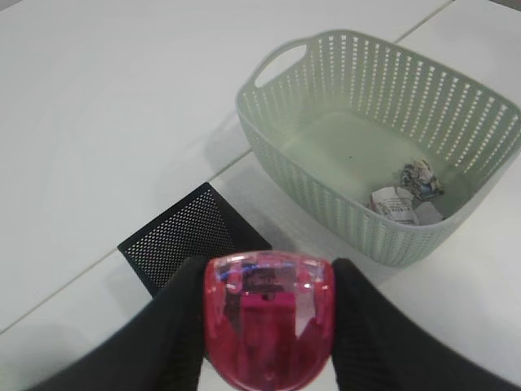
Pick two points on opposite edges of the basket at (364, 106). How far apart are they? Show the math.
True span ≈ 16.8 cm
Edges: (309, 213), (427, 58)
Span in pixels = √((427 - 309)² + (213 - 58)²) = 195 px
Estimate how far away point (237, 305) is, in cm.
10.8
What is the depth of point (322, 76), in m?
0.42
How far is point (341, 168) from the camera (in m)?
0.40
